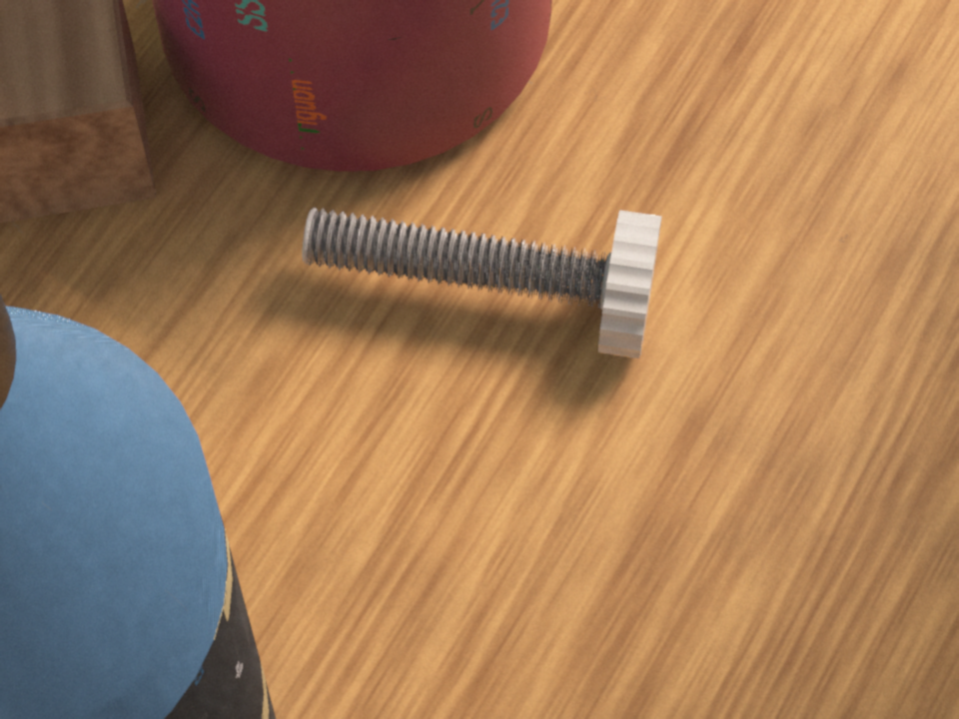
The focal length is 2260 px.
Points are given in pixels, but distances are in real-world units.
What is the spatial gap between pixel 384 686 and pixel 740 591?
7.1 cm

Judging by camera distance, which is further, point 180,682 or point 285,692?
point 285,692

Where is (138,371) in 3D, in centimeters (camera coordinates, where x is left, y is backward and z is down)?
(4.5, -30.0, 0.2)

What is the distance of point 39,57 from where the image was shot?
44.9 cm

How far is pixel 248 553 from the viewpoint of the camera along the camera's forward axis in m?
0.441

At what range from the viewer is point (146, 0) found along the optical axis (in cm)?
50.1

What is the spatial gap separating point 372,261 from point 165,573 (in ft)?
0.568

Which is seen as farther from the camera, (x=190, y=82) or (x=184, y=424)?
(x=190, y=82)

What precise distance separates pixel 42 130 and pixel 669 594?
6.03 inches

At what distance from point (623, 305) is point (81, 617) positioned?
0.183m

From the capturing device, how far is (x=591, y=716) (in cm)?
42.6

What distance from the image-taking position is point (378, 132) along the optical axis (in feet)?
1.512

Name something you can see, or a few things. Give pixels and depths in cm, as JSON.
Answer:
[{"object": "bolt", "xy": [502, 265], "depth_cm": 45.0}]

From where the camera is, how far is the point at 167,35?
0.468 meters

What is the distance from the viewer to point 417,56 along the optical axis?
441mm

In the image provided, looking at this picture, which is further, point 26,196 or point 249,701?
point 26,196

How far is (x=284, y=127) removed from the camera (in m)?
0.462

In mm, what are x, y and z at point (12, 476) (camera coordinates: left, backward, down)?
(54, -263, 14)
